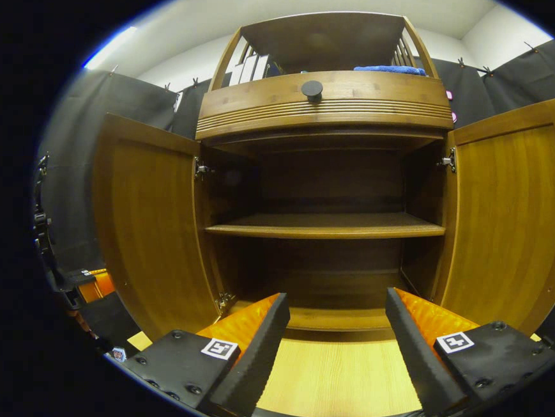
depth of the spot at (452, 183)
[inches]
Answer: About 11.1 inches
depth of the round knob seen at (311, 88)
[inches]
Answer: About 12.2 inches
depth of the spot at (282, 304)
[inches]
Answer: About 5.4 inches
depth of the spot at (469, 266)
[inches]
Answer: About 8.8 inches
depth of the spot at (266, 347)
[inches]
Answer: About 3.4 inches
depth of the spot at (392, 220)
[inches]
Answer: About 18.5 inches
